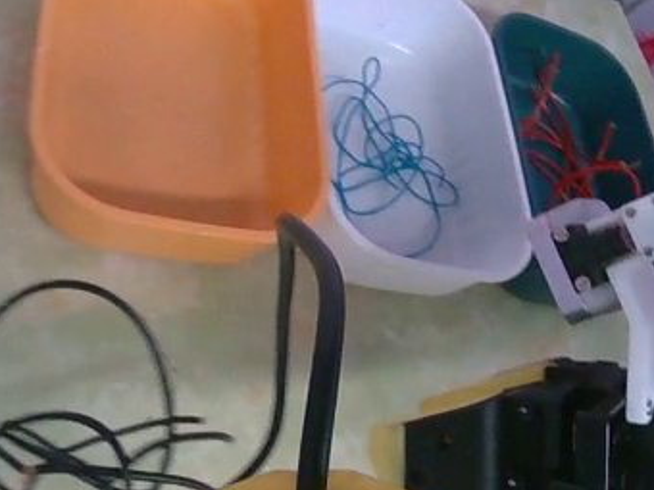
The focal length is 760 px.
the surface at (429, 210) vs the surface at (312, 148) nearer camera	The surface at (312, 148).
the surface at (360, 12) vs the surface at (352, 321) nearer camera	The surface at (352, 321).
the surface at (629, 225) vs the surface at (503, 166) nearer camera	The surface at (629, 225).
